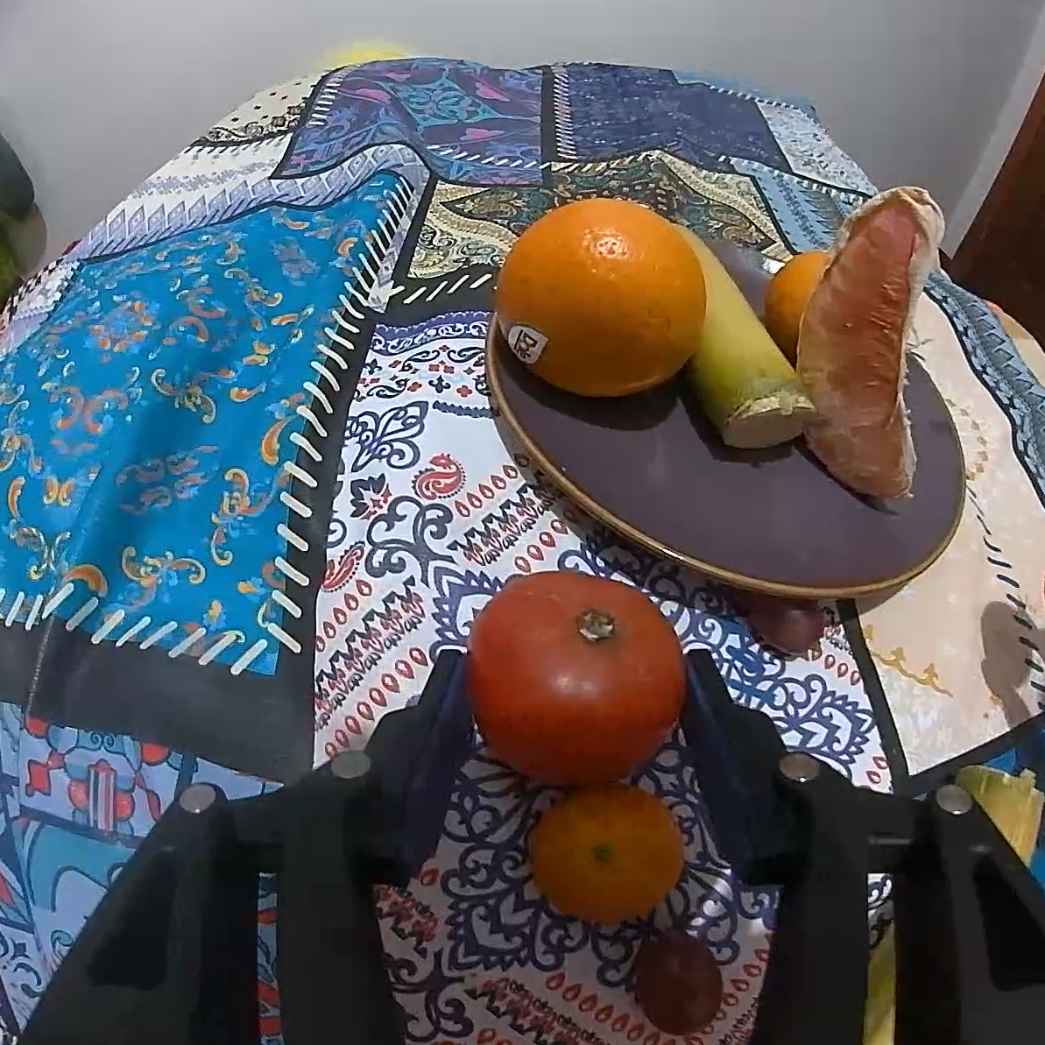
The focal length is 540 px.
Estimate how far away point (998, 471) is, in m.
0.215
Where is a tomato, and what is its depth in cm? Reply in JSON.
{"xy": [574, 667], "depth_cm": 9.9}
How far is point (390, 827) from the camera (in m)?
0.066
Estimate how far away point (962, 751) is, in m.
0.135
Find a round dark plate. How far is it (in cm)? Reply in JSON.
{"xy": [763, 520], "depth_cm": 16.6}
